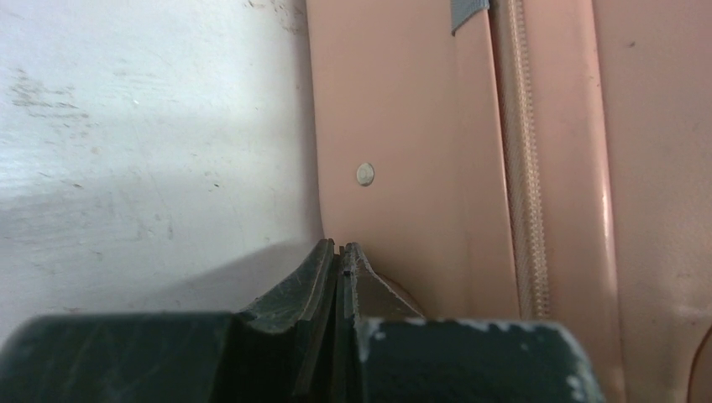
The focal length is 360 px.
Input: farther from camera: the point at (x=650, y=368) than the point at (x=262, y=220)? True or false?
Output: false
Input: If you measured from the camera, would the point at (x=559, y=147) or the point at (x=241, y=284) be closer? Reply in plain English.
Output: From the camera's viewpoint, the closer of the point at (x=559, y=147) and the point at (x=241, y=284) is the point at (x=559, y=147).
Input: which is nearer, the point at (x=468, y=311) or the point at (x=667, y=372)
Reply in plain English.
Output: When the point at (x=468, y=311) and the point at (x=667, y=372) are compared by distance to the camera, the closer is the point at (x=667, y=372).
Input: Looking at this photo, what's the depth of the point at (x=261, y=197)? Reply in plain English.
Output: The depth of the point at (x=261, y=197) is 17.0 centimeters.
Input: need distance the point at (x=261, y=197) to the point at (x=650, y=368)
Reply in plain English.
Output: The distance of the point at (x=261, y=197) from the point at (x=650, y=368) is about 15.0 centimeters.
